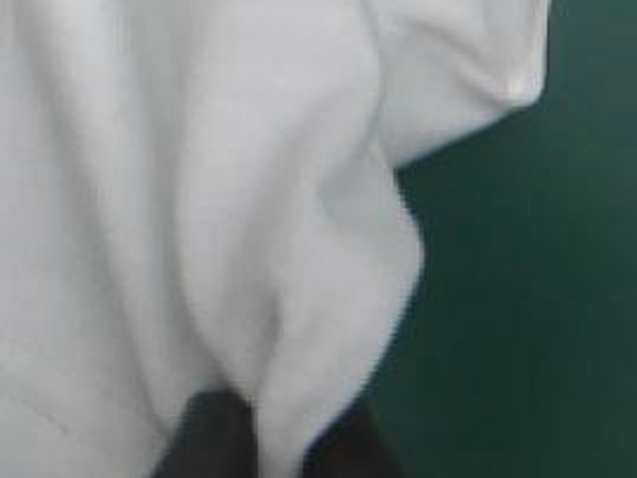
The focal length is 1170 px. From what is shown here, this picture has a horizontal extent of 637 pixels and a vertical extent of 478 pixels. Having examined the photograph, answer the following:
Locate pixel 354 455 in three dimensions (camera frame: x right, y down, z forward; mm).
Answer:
(3, 19, 104)

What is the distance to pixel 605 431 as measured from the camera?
0.207 metres

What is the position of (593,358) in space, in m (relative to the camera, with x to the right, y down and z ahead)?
(0.047, 0.020, 0.206)

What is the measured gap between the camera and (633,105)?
0.200 meters

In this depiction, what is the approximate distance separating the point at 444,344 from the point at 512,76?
0.049 metres

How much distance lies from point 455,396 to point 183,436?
0.358 feet

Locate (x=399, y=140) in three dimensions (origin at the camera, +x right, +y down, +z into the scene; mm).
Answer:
(13, -16, 192)

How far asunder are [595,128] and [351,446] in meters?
0.111

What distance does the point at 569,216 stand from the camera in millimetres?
204

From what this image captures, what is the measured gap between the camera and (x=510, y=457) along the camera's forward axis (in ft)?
0.688

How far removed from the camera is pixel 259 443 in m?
0.108

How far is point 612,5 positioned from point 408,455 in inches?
3.36

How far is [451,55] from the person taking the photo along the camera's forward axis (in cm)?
18.9

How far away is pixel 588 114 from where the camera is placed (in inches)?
7.91

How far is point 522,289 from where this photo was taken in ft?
0.676

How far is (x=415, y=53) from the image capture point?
0.614ft
